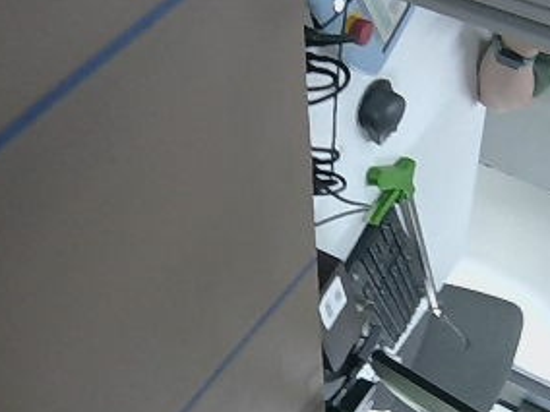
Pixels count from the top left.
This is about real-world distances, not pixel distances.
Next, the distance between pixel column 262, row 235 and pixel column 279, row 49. 0.179 m
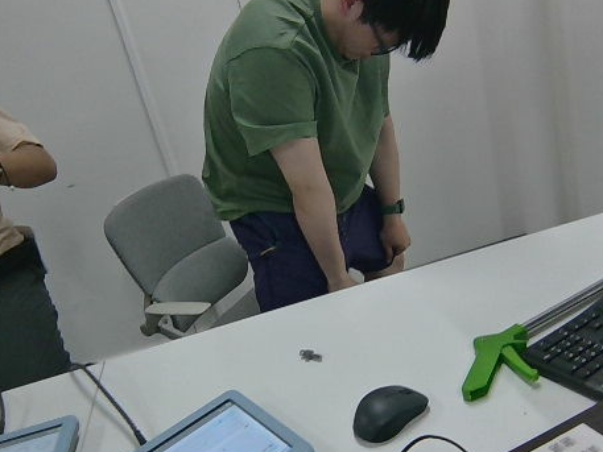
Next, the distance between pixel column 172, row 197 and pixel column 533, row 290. 1.116 m
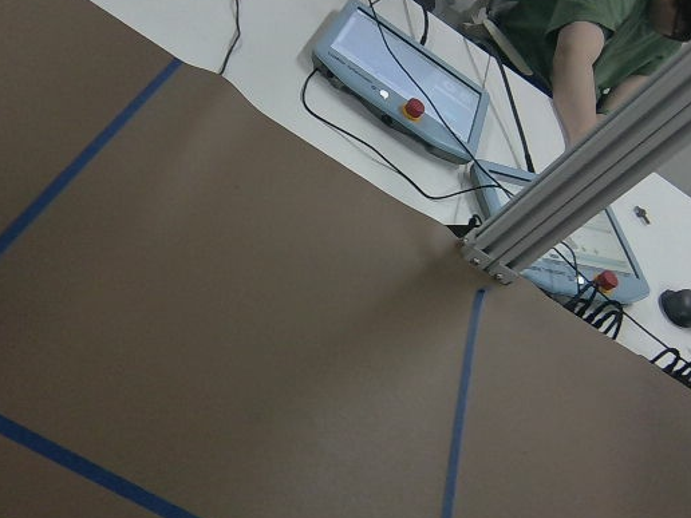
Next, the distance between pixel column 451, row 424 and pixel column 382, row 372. 0.079 m
